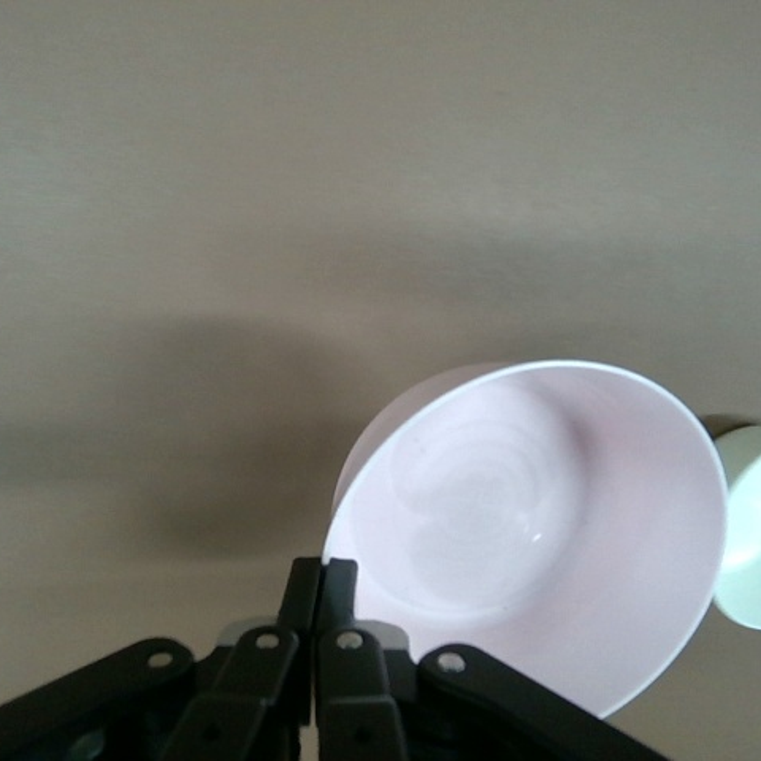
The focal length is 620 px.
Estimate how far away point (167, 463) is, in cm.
28.6
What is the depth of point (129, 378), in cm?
27.4
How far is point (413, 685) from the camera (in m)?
0.111
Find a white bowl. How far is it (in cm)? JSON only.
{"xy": [531, 511], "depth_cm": 20.6}
